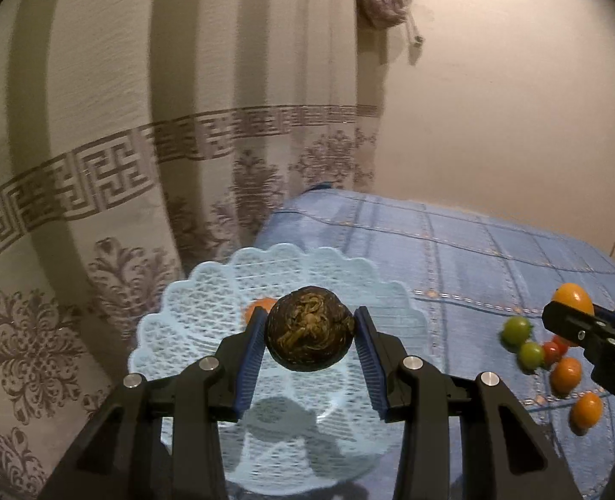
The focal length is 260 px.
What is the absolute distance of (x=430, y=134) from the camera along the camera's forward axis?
0.94 m

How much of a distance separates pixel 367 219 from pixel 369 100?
2.501 ft

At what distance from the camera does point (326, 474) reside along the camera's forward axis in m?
0.11

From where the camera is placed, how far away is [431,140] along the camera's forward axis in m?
0.95

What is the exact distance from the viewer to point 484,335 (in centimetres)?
22.4

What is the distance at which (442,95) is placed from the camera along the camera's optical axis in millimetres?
839

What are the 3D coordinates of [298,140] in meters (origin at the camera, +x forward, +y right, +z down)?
(0.557, -0.020, -0.247)

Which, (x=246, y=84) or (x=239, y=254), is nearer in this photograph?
(x=239, y=254)

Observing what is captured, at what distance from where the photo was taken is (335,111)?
0.62 meters

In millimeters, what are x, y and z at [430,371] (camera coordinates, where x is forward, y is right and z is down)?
(71, 39, 38)

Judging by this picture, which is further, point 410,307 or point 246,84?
point 246,84

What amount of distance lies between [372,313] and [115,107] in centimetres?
26.1

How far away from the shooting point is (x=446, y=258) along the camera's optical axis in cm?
33.3

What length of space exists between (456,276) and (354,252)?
0.464ft

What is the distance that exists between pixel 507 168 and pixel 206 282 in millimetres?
1207

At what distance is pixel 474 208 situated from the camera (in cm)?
100.8

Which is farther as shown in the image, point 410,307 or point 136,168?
point 410,307

